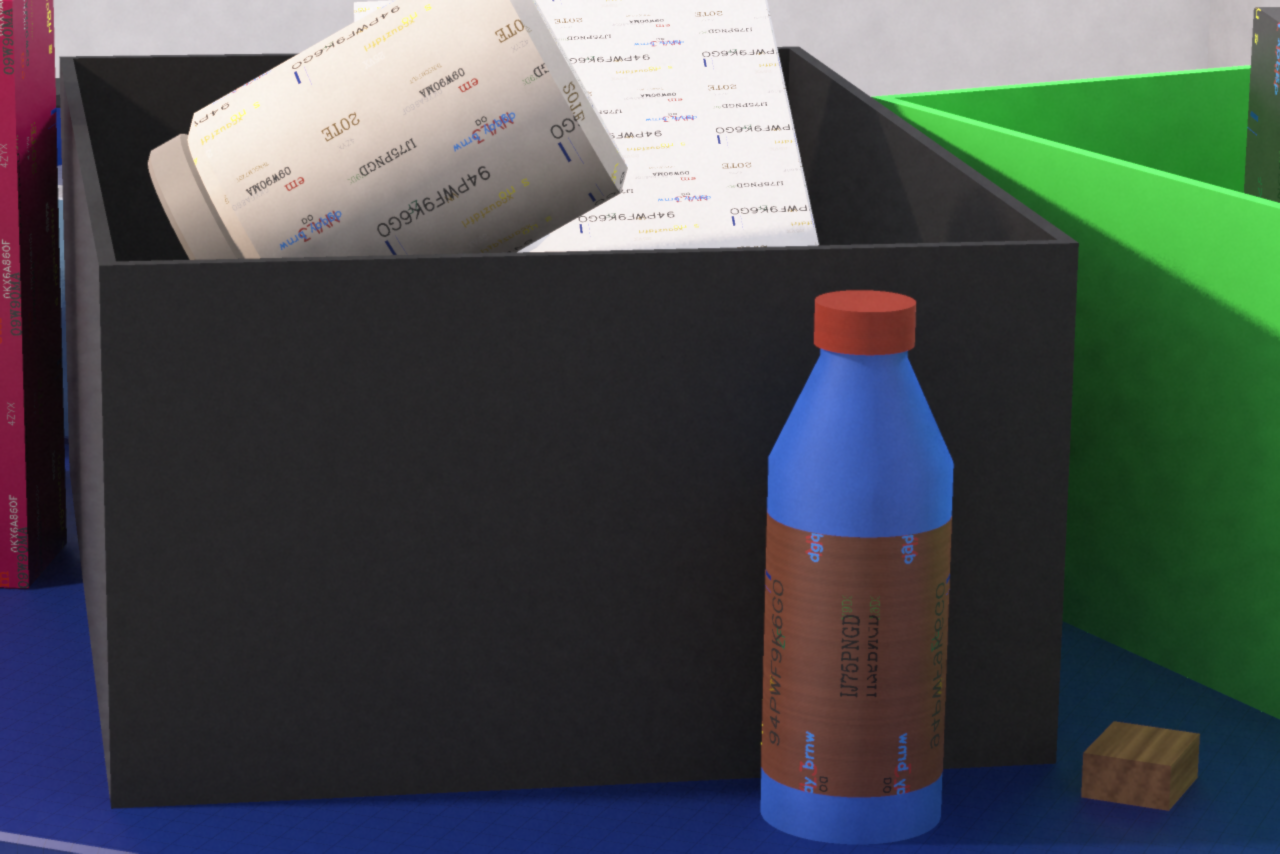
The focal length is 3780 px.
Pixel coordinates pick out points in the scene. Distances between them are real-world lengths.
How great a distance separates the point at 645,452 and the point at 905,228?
0.24m

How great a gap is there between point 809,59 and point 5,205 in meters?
0.35

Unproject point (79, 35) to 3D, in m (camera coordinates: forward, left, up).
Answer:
(4.789, 0.711, 0.497)

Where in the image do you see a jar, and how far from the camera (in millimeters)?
[396,142], 1163 millimeters

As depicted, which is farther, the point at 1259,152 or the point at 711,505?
the point at 1259,152

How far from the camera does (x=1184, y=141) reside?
1500 mm

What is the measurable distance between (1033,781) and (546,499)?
181mm

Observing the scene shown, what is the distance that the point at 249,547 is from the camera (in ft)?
3.75

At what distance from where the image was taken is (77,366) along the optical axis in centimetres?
137.3

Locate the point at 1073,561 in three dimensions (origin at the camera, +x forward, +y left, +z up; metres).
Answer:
(1.348, -0.155, -0.048)

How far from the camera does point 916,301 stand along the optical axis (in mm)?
1162

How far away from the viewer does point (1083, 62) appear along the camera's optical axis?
536.4 cm

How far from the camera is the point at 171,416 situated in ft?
3.71

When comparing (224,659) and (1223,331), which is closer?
(224,659)

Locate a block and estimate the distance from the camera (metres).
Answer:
(1140, 765), 1.168 metres

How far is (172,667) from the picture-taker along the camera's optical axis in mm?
1149

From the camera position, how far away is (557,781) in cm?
118.0

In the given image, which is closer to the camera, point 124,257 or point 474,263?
point 474,263

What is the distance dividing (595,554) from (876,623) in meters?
0.10
